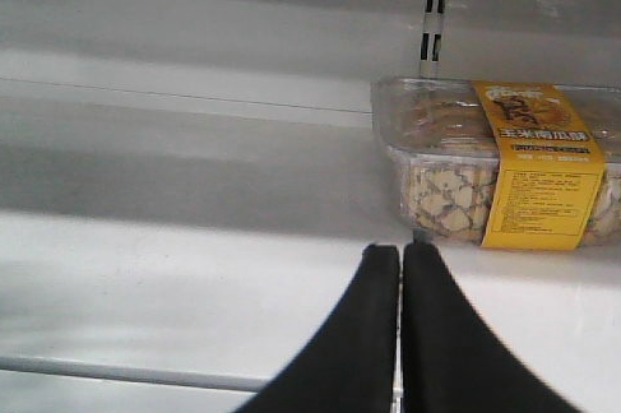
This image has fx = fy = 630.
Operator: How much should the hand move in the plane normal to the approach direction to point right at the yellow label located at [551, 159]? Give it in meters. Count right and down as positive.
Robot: [+0.105, +0.097]
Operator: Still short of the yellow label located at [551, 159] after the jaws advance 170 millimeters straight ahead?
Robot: Yes
